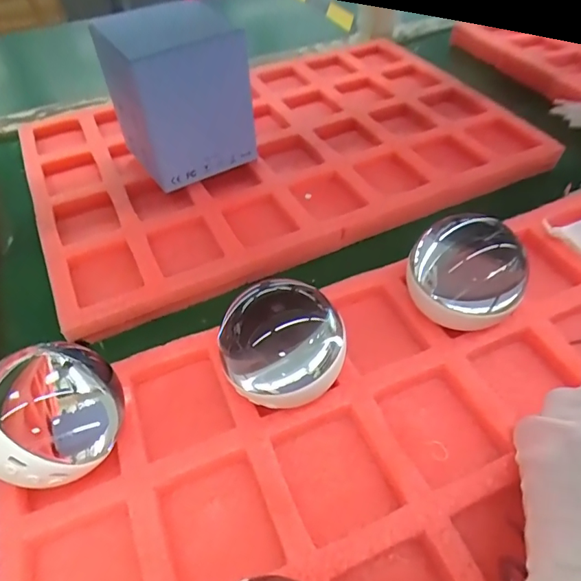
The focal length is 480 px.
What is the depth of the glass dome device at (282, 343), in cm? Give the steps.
Endpoints: (281, 278), (281, 409)
Real size ≈ 8.1 cm
Size in pixels = 409 − 278 = 131 px
Depth = focal length × real size / size in pixels = 480 × 8.1 / 131 = 29.7 cm
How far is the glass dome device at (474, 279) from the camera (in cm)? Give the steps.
Endpoints: (406, 271), (529, 271)
Real size ≈ 8.4 cm
Size in pixels = 529 − 406 = 123 px
Depth = focal length × real size / size in pixels = 480 × 8.4 / 123 = 32.8 cm
